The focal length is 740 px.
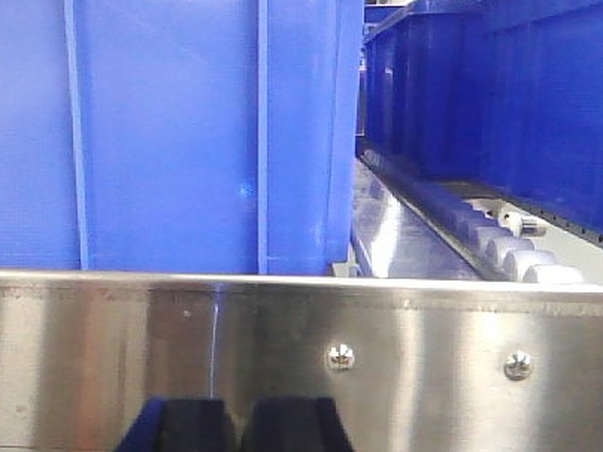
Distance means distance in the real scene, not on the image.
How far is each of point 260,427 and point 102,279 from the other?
0.157 m

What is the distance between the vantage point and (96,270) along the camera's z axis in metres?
0.246

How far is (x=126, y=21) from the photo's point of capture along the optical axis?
0.819 ft

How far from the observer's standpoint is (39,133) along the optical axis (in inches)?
10.10

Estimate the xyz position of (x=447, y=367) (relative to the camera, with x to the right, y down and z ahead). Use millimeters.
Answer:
(48, 47, 252)

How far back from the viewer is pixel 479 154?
2.168 feet

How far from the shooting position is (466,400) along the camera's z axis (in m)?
0.254

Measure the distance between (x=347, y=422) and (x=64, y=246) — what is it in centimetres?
11.8

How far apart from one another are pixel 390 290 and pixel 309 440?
0.500 ft

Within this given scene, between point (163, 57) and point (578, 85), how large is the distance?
0.912 ft

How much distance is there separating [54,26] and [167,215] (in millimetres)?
77

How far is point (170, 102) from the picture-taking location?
0.850 feet

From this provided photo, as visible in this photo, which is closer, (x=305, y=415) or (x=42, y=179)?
(x=305, y=415)

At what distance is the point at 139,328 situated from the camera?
0.249 metres

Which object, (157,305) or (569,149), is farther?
(569,149)

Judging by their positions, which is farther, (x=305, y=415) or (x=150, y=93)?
(x=150, y=93)

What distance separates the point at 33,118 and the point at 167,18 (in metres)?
0.059

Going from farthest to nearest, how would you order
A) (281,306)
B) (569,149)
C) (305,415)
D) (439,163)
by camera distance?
(439,163)
(569,149)
(281,306)
(305,415)

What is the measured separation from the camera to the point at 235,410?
9.73 inches

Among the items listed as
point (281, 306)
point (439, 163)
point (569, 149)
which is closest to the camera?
point (281, 306)

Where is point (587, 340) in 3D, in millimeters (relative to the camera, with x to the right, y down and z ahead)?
(92, 37, 250)

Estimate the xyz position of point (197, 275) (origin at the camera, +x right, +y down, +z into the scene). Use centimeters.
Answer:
(-3.5, 1.7, 24.6)

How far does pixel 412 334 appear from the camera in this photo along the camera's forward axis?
250mm
